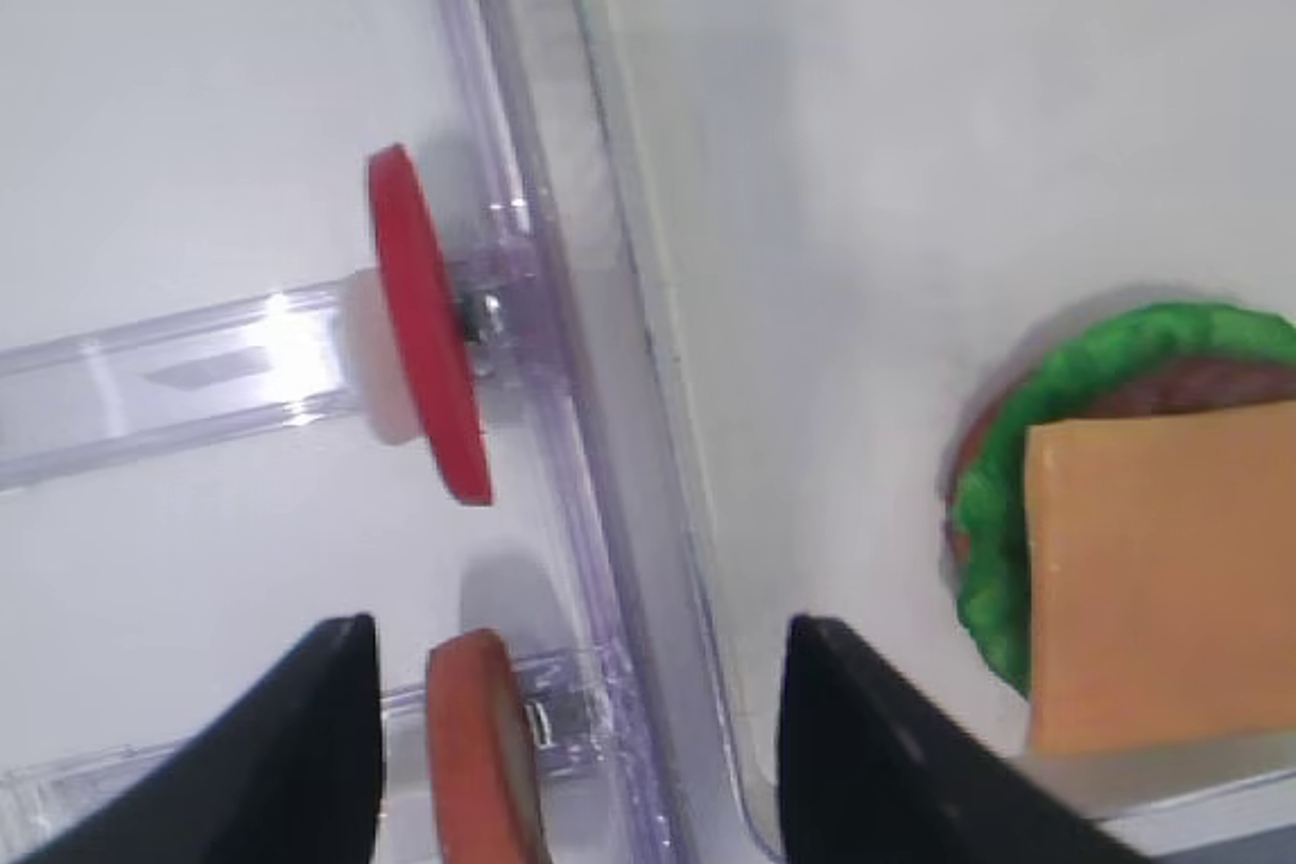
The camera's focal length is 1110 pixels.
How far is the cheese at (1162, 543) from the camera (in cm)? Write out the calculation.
Physical size ≈ 8.1 cm
Opposite edges: (1159, 420), (1168, 741)
Apparent size = √((1168 − 1159)² + (741 − 420)²) = 321 px
Distance from the camera = focal length × physical size / apparent size = 1110 × 8.1 / 321 = 28.0 cm
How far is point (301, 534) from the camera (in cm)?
30.0
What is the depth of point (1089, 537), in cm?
26.1
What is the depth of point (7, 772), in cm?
30.6
